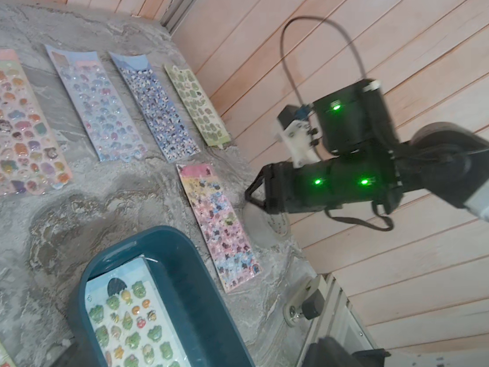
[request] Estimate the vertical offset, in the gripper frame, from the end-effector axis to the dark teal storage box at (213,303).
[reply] The up/down offset of the dark teal storage box at (213,303) from the tool axis, in the gripper's own frame, is 20.7 cm down.
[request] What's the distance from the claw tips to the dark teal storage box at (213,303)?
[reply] About 29.5 cm from the dark teal storage box at (213,303).
